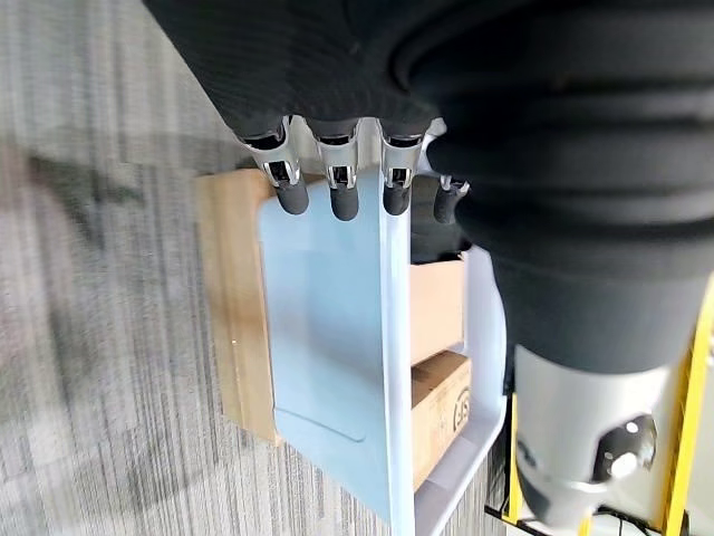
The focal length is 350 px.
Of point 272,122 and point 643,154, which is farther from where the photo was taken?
point 272,122

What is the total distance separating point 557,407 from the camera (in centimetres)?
6.8

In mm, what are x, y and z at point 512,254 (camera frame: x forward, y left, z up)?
(62, -26, 6)

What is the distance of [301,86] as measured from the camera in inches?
3.02

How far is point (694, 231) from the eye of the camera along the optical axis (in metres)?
0.049

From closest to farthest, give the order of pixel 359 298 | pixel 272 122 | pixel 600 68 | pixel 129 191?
pixel 600 68
pixel 272 122
pixel 359 298
pixel 129 191

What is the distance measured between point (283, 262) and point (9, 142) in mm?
294

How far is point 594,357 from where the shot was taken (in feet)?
0.198

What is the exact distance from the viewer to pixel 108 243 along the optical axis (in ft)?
1.412

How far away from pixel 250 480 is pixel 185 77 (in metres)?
0.690

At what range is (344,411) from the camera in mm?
363

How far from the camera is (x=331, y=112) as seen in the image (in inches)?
3.52

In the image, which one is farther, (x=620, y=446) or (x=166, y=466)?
(x=166, y=466)

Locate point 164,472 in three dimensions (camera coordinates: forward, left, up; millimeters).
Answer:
(548, 313, -289)

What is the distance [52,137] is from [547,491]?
1.695 feet

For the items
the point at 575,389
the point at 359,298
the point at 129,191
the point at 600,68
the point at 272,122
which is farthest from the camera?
the point at 129,191

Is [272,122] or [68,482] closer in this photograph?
[272,122]

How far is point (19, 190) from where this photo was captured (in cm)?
36.0

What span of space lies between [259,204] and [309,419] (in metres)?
0.262

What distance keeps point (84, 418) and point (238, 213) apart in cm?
32.8

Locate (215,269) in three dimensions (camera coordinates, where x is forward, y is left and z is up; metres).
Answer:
(0.507, 0.216, 0.027)

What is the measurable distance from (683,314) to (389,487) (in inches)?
13.11

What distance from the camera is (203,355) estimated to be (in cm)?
55.8
